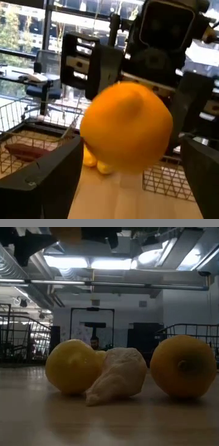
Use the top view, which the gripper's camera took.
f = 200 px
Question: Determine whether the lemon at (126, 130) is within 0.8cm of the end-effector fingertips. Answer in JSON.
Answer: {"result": false}

